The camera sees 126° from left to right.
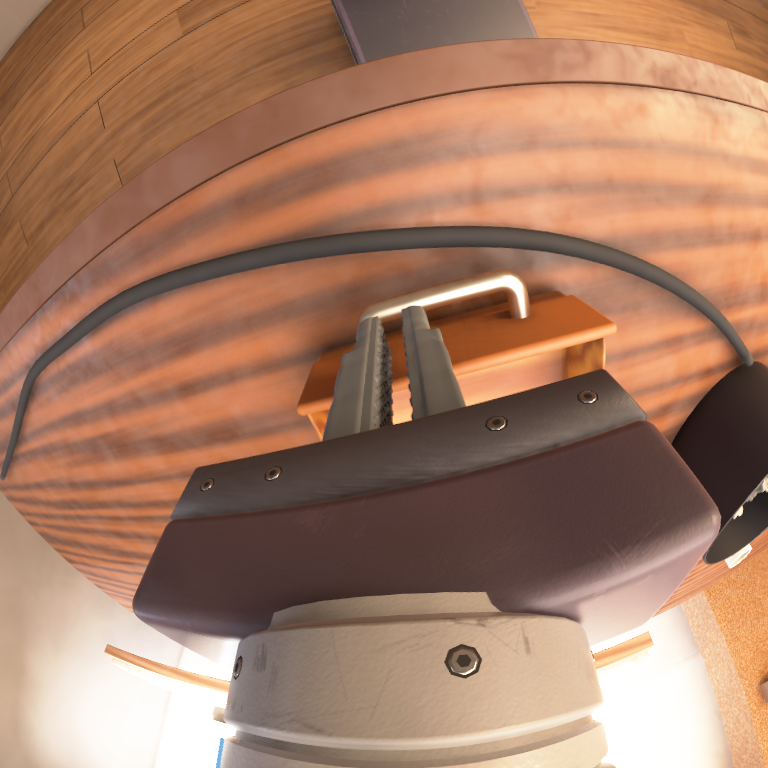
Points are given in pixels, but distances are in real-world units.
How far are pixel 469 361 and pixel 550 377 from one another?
150 millimetres

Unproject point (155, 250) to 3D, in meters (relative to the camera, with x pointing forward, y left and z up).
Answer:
(0.238, 0.195, 0.114)

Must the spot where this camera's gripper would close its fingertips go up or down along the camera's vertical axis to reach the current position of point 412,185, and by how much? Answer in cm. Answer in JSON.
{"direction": "up", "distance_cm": 11.3}

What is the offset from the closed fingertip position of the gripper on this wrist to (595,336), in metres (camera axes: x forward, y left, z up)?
(-0.011, -0.114, 0.000)

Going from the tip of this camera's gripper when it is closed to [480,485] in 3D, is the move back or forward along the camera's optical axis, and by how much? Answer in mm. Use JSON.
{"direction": "back", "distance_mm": 129}

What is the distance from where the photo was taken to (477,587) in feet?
0.131

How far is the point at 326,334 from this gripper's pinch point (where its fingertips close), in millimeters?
111

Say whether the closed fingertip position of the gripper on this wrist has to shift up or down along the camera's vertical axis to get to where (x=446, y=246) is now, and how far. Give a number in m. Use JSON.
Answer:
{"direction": "up", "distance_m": 0.070}

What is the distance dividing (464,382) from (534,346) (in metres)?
0.120

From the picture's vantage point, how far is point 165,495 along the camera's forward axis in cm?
39.9

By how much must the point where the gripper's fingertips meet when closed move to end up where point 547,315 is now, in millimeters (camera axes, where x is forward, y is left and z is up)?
(18, -97, 16)

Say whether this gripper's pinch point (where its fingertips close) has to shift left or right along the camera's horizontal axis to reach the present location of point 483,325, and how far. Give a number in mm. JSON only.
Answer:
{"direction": "right", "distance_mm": 57}

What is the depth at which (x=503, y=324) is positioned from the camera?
208 millimetres

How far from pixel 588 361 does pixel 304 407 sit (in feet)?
0.675

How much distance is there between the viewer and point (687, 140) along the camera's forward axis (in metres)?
0.171

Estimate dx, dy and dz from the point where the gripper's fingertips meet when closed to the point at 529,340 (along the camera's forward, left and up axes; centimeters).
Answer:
(-0.1, -7.5, -0.3)

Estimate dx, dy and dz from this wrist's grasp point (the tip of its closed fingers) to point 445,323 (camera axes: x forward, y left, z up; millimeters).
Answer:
(72, -40, 18)

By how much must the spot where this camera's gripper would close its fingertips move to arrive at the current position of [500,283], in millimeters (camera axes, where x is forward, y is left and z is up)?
(14, -64, 33)

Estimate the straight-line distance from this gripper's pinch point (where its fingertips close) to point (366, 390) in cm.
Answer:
7.4

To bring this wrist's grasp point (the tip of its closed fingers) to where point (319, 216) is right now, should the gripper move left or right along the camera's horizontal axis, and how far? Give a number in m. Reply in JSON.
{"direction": "left", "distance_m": 0.053}
